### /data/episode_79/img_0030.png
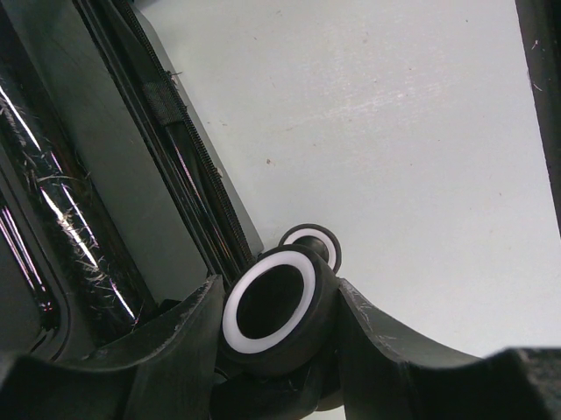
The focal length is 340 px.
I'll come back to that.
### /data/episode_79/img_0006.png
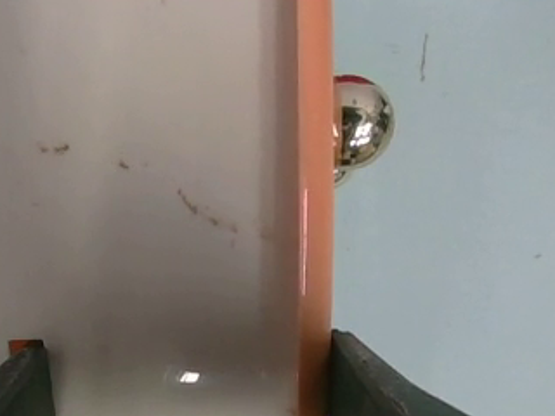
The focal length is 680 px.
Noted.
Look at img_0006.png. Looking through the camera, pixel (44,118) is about 13 cm away.
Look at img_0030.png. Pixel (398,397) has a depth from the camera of 7 cm.
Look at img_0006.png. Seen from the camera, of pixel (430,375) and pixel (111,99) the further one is pixel (430,375).
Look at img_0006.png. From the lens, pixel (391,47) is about 37 cm away.
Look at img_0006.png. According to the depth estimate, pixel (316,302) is 14 cm from the camera.
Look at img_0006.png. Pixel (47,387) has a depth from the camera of 12 cm.
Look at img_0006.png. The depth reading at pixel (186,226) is 13 cm.
